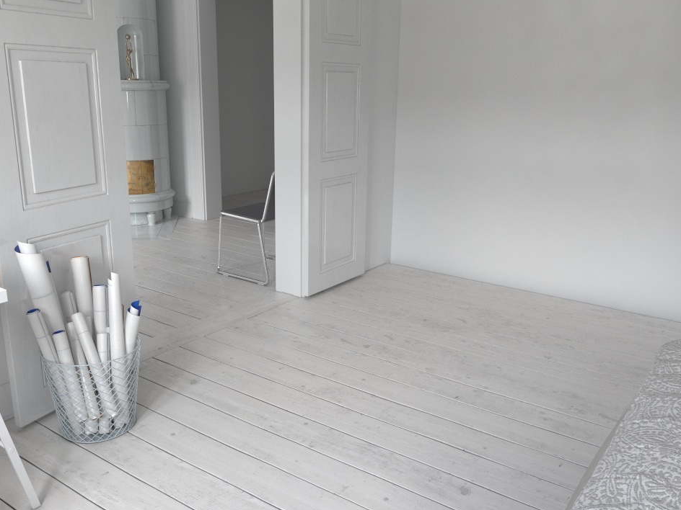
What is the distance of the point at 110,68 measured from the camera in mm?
2716

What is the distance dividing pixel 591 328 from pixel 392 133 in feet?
6.61

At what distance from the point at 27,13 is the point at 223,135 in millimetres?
5221

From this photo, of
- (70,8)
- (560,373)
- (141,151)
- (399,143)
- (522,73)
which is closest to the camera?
(70,8)

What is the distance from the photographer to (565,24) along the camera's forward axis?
157 inches

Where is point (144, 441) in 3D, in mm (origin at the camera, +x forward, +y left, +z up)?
(2518, 769, -735)

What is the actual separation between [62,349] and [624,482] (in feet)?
6.50

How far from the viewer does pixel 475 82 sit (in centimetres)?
439

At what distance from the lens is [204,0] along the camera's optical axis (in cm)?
593

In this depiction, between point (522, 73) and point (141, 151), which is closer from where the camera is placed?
point (522, 73)

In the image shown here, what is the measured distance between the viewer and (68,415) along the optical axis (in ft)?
8.10

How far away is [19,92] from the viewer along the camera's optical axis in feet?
7.76

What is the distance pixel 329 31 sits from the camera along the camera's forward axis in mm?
3871

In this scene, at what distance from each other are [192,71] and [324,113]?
262 centimetres

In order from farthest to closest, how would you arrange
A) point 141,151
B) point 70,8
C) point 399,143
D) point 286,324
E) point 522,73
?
1. point 141,151
2. point 399,143
3. point 522,73
4. point 286,324
5. point 70,8

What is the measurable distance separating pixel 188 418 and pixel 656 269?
2.95 meters

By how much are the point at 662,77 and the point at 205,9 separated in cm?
405

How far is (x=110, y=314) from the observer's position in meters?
2.57

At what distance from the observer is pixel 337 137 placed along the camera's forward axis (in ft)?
13.5

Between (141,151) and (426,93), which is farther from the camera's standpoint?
(141,151)

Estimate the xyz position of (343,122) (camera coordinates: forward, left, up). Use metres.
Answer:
(4.15, -0.02, 0.86)

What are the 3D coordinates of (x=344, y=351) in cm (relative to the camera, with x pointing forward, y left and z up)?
(338, -2, -51)

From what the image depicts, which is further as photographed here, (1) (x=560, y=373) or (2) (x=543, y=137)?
(2) (x=543, y=137)
